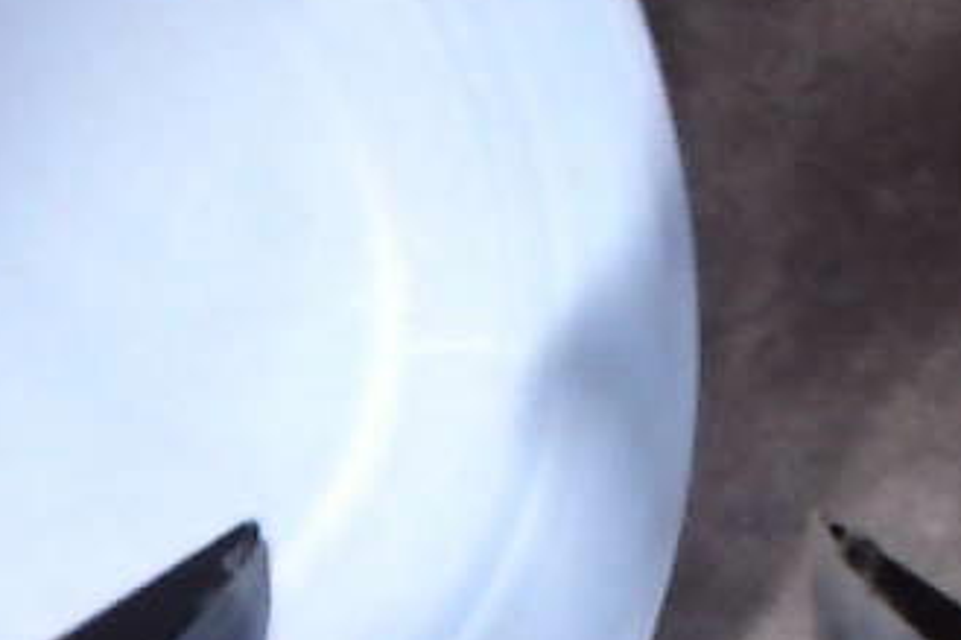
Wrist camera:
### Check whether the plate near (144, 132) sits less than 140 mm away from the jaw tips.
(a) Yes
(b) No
(a) Yes

